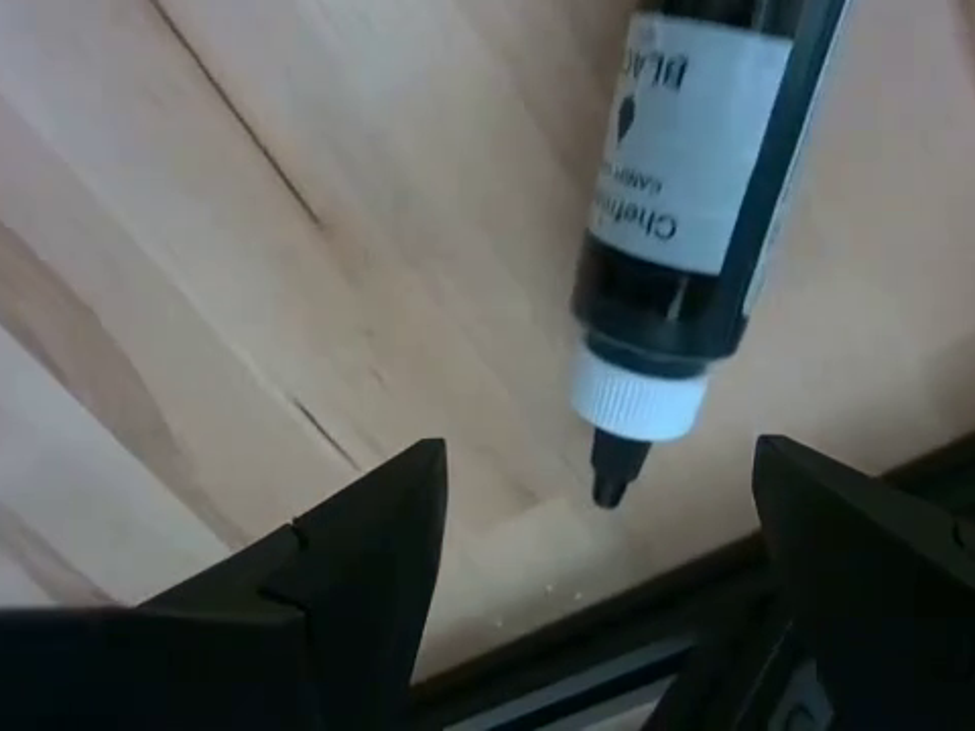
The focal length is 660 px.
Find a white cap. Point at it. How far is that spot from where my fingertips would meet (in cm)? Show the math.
Where the fingertips would meet: pixel (616, 472), depth: about 10.9 cm
White cap: pixel (644, 407), depth: about 12.6 cm
Ahead = object depth - fingertip depth = 12.6 - 10.9 = 1.7 cm
Right of the fingertips: about 0.7 cm
Down from the fingertips: about -0.9 cm
Straight-line distance = sqrt(ahead^2 + right^2 + down^2) = sqrt(1.7^2 + 0.7^2 + (-0.9)^2) = 2.0 cm
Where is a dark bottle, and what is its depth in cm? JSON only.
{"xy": [716, 90], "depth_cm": 9.8}
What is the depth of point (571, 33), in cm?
12.5
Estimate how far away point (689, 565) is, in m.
0.175
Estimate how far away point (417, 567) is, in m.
0.088
